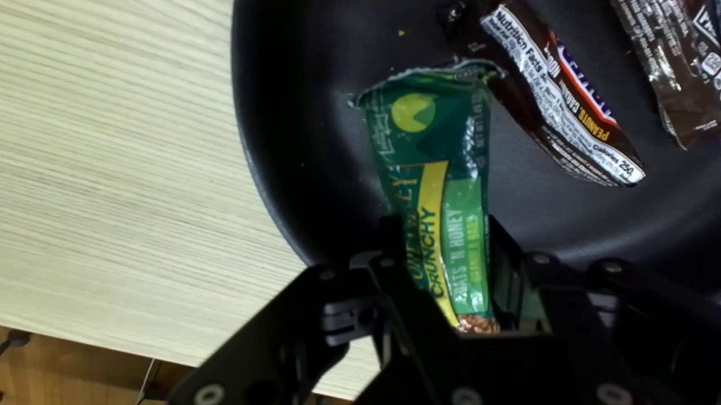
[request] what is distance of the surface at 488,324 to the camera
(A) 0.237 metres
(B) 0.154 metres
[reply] (B)
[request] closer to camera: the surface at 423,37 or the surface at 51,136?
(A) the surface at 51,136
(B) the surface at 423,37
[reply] (B)
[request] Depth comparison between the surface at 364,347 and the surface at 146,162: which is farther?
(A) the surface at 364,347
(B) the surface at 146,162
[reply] (A)
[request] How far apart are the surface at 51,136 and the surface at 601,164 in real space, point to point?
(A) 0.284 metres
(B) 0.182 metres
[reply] (A)
